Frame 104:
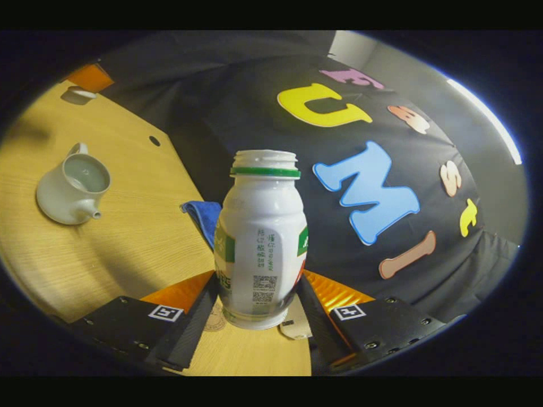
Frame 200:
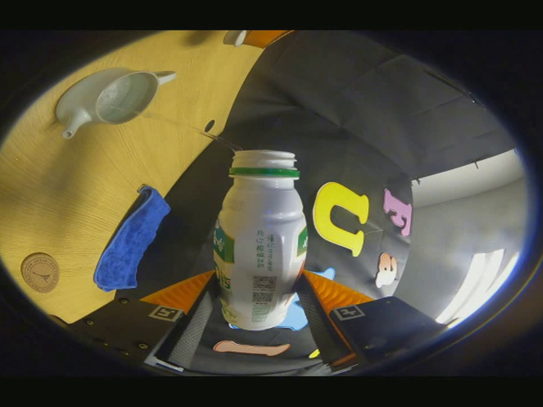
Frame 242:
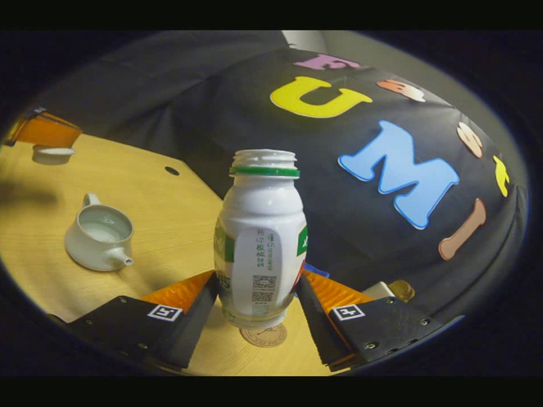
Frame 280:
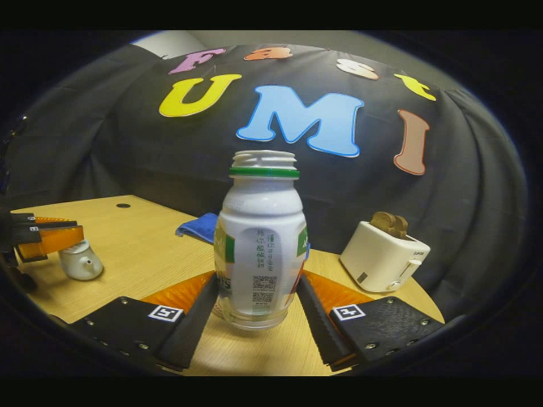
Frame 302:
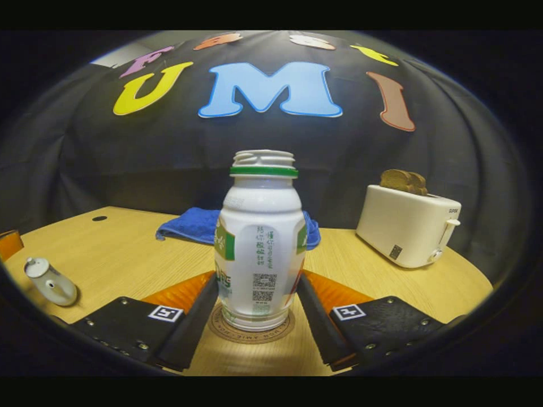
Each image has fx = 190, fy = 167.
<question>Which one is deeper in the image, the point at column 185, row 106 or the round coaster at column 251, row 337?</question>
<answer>point at column 185, row 106</answer>
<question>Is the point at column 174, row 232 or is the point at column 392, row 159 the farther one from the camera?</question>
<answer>point at column 392, row 159</answer>
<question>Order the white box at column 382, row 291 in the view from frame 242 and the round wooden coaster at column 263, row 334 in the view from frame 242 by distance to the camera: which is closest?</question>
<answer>round wooden coaster</answer>
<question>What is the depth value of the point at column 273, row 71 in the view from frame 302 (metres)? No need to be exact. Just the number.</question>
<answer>0.36</answer>
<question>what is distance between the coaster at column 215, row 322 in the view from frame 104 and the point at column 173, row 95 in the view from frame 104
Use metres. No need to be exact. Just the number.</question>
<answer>0.76</answer>
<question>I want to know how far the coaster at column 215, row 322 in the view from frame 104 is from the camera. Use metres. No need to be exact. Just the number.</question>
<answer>0.22</answer>
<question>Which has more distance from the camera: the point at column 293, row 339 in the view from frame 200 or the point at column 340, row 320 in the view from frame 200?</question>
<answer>point at column 293, row 339 in the view from frame 200</answer>
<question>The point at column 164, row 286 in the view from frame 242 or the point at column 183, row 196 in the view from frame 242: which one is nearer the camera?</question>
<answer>point at column 164, row 286 in the view from frame 242</answer>
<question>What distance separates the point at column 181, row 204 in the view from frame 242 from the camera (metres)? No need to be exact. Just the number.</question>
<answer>0.33</answer>
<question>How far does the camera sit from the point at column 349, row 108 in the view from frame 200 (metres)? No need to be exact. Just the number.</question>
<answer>0.61</answer>
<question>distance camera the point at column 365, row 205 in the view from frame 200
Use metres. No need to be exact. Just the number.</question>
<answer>0.63</answer>
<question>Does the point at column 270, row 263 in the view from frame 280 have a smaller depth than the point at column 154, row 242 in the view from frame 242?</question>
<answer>yes</answer>
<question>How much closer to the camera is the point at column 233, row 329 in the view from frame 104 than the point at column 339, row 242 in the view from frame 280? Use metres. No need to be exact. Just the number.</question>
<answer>0.29</answer>
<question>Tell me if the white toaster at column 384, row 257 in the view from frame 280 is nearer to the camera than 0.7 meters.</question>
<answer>yes</answer>
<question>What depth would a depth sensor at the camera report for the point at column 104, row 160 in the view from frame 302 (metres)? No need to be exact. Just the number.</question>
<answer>0.42</answer>
